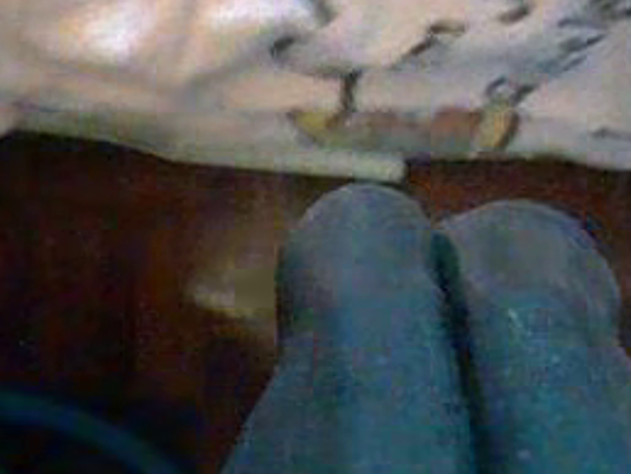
closest between point <172, 32> and point <607, 218>: point <172, 32>
point <204, 233> depth (from camera) (centimeters): 71
point <375, 455> depth from viewpoint (centimeters): 6
